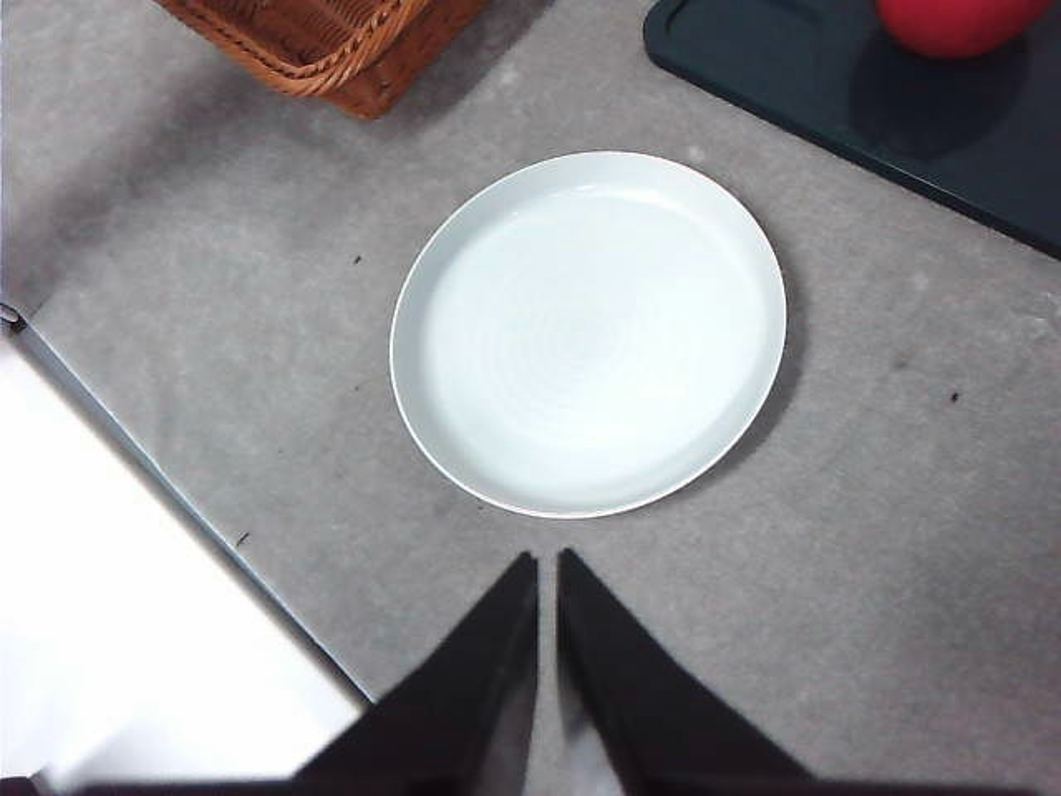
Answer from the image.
Operator: To get to the white plate @ (587, 332) in this view, which way must the wicker basket @ (355, 53) slide, left or right?
Robot: right
Operator: To get the white plate @ (587, 332) onto the wicker basket @ (355, 53), is the required image direction down or up?
Robot: up
Operator: In the robot's view, is the white plate @ (587, 332) wider than 11 inches? Return a boolean.
Robot: false
